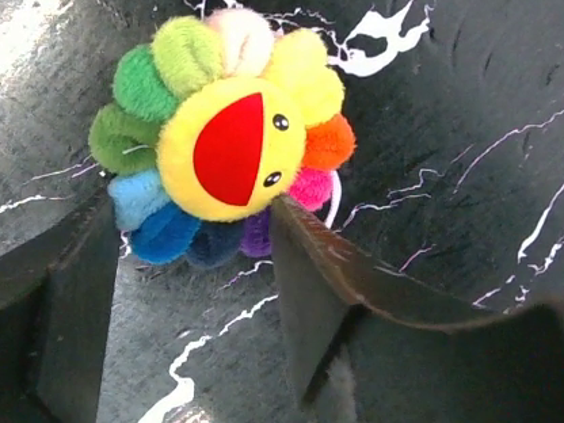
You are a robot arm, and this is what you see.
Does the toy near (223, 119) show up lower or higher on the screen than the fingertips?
higher
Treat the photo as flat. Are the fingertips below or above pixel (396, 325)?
above
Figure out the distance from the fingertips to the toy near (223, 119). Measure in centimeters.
3.3
